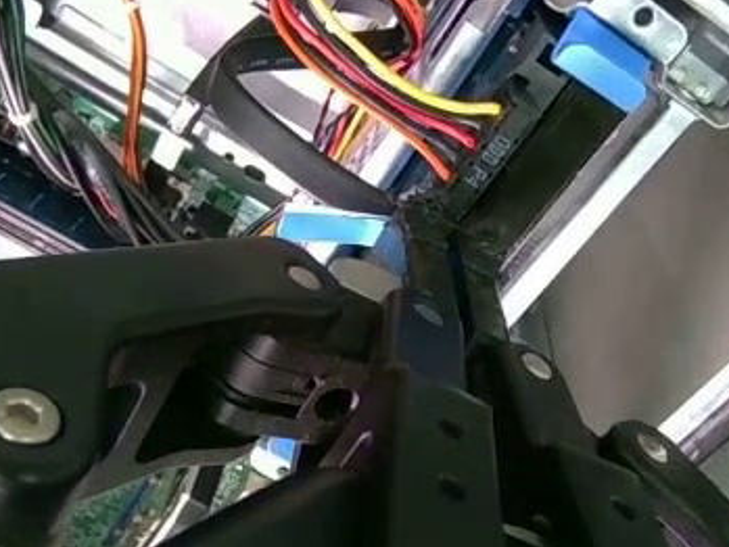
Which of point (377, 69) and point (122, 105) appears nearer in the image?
point (377, 69)

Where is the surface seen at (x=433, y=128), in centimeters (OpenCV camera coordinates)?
(1.3, -2.7, 15.5)

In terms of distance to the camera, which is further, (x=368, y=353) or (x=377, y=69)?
(x=377, y=69)

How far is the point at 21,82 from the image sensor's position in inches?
9.11

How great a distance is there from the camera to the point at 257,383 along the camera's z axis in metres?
0.111

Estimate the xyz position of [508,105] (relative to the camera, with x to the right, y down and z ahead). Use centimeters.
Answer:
(2.5, -2.9, 14.6)

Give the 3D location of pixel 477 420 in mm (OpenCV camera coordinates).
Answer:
(13, 17, 96)

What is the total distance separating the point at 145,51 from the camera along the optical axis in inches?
11.03

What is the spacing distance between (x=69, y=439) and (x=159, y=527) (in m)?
0.257

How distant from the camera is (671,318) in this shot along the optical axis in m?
0.225

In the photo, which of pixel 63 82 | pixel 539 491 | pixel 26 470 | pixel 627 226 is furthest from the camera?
pixel 63 82

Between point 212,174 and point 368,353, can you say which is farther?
point 212,174

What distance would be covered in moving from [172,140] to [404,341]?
16.7 centimetres

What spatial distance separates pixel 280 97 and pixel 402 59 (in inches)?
4.13

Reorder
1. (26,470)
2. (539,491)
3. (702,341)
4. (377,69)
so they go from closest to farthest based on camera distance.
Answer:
(26,470) < (539,491) < (377,69) < (702,341)

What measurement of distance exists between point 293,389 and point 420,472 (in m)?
0.034

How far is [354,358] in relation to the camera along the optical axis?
0.377ft

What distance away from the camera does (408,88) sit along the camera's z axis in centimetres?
15.3

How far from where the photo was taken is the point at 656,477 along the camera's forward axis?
11.1cm

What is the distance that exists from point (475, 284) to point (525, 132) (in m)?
0.029

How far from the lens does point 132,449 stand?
0.338ft

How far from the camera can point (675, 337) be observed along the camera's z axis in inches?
8.60

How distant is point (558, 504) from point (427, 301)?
0.043 meters
